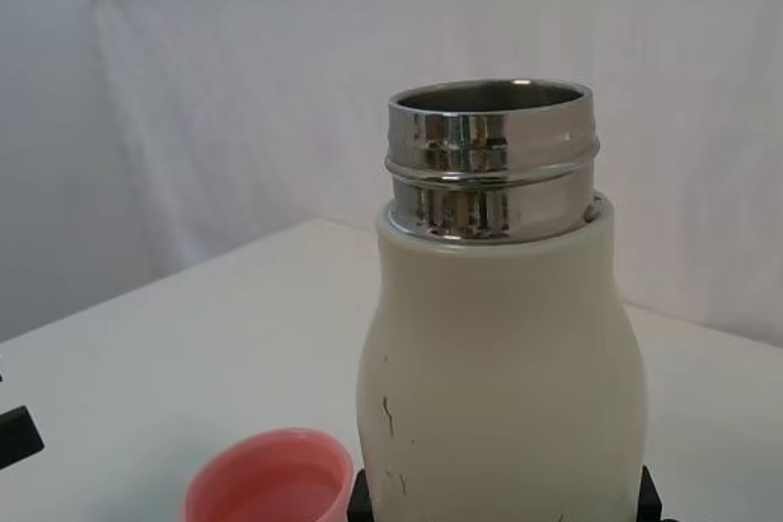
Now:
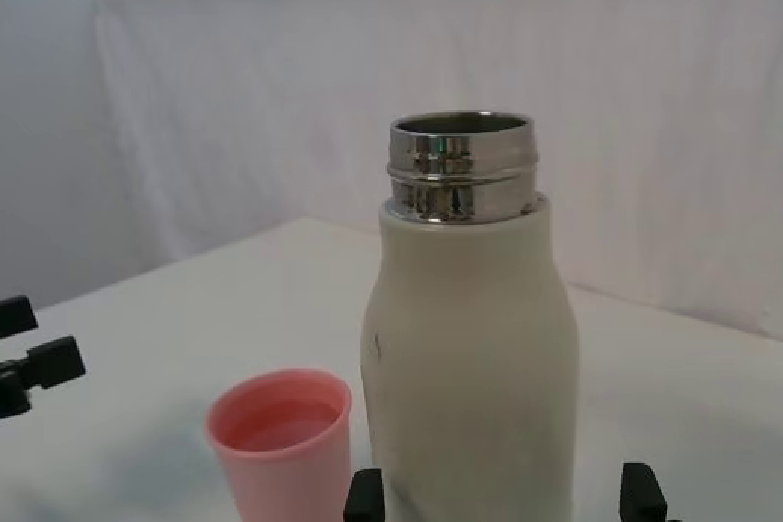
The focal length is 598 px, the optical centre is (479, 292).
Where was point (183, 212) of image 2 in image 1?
[191, 212]
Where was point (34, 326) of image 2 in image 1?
out of view
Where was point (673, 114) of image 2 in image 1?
[724, 110]
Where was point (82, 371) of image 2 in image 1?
[40, 446]
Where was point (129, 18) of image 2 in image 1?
[128, 10]
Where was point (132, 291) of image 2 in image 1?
[132, 305]
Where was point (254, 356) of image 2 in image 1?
[258, 384]
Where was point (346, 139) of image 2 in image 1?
[357, 137]
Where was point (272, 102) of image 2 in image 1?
[278, 97]
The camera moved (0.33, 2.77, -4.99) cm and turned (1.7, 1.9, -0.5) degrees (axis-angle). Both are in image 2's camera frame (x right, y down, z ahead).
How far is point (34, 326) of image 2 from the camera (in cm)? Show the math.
Same point in image 1: out of view, so can't triangulate
Depth ≈ 31.6 cm
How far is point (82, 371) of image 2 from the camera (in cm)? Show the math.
Same point in image 1: (40, 446)
Lens distortion: small
Without the rotation = (40, 446) rotated by (-1.7, -1.9, 0.5) degrees = (3, 465)
Disparity in y = 465 - 371 = 94 px
Pixels from centre = 465 - 292 = 173 px
Depth = (focal length × move down - pixels from centre × move ahead) / disparity = (598 × 2.77 - 173 × (-4.99)) / 94 = (1656.46 - (-863.27)) / 94 = 2519.73 / 94 = 26.8 cm
